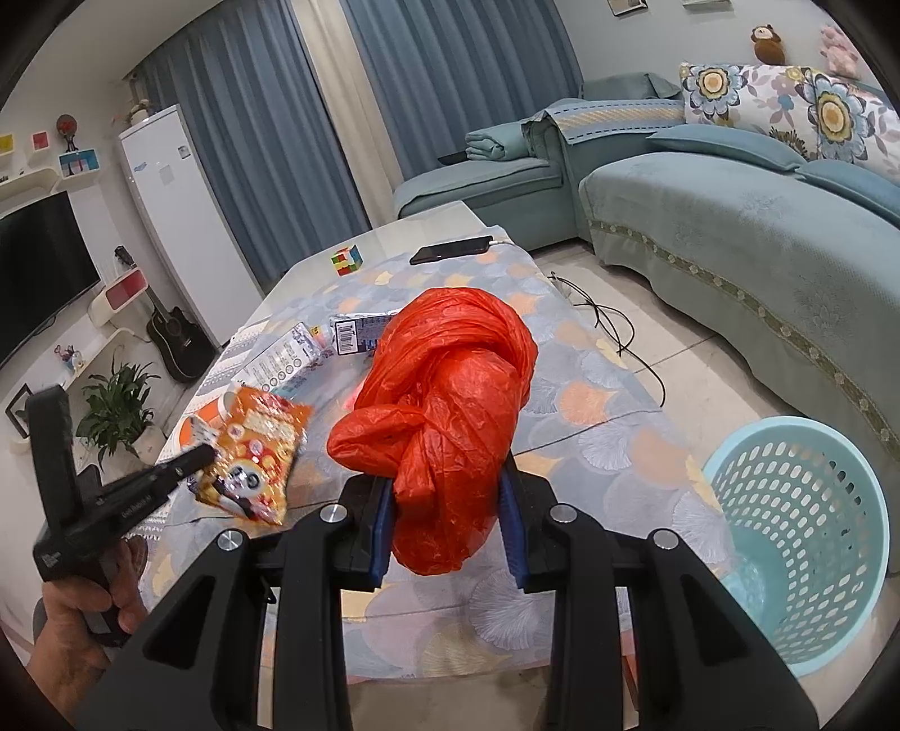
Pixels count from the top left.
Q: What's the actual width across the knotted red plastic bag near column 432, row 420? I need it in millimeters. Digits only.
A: 51
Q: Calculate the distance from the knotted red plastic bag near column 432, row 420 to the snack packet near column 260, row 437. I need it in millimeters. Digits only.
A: 206
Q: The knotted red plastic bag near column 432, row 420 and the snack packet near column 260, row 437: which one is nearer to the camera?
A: knotted red plastic bag
